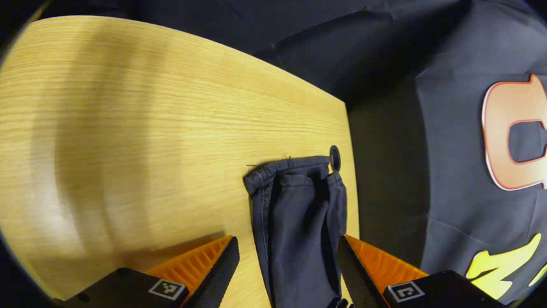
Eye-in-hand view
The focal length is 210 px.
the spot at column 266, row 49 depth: 0.486 metres
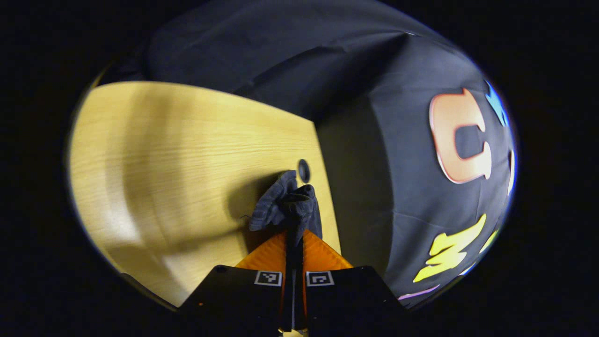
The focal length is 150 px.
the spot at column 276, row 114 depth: 0.258 metres
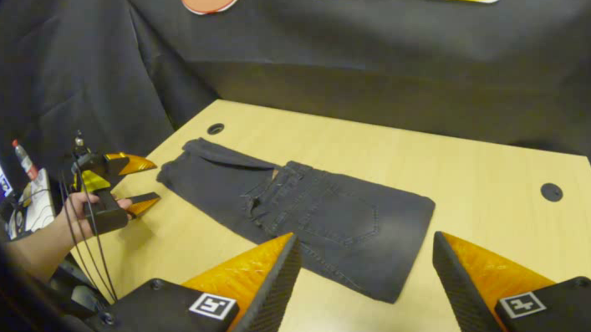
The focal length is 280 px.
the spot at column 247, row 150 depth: 0.663 metres
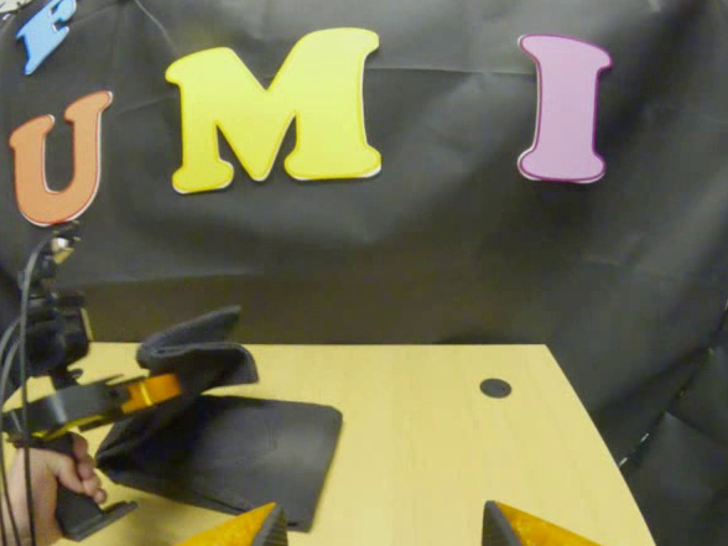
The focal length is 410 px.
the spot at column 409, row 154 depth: 0.496 metres
